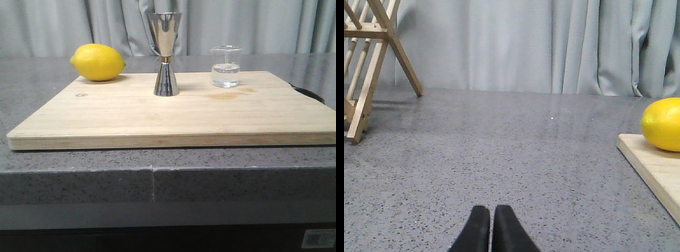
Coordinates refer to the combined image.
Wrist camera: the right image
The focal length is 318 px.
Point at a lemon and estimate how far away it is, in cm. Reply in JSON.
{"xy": [671, 123], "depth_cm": 35.2}
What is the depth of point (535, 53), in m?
0.722
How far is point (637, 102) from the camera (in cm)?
68.1
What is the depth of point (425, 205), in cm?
29.2
